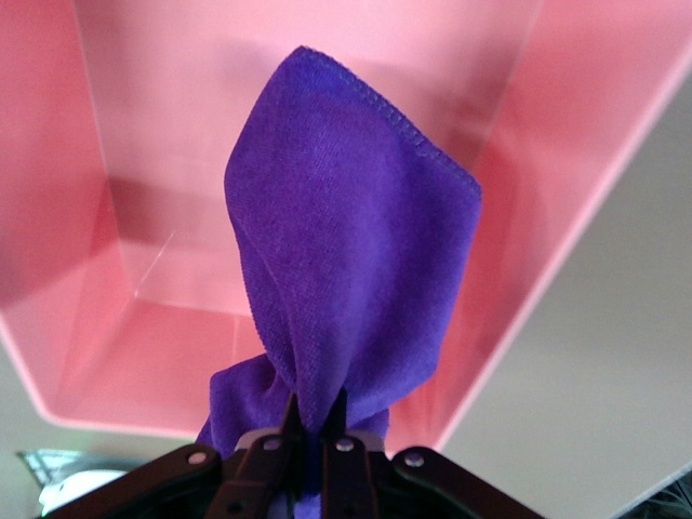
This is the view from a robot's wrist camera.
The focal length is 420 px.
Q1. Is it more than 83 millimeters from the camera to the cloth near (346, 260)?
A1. yes

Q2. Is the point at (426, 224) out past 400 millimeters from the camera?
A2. no

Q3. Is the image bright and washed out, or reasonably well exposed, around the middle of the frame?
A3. Reasonably well exposed

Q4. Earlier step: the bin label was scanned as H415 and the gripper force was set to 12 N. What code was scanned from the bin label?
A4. H415

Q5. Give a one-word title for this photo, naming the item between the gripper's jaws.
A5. Cloth

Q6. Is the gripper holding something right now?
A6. Yes, it is.

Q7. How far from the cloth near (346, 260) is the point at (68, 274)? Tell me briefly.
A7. Somewhere around 185 millimeters.

